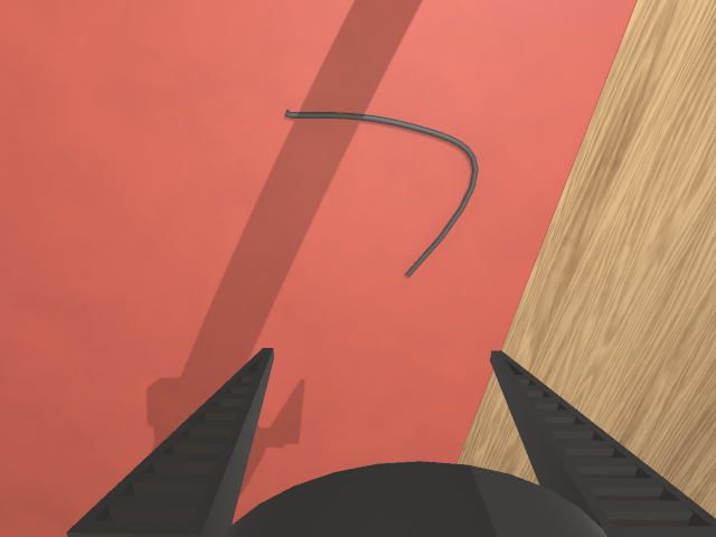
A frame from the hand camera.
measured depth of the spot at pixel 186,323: 45 cm
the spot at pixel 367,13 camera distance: 35 cm
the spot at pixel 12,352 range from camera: 47 cm
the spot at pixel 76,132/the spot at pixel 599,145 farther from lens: the spot at pixel 599,145
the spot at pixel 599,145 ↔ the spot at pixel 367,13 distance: 90 cm
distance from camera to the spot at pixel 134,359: 47 cm
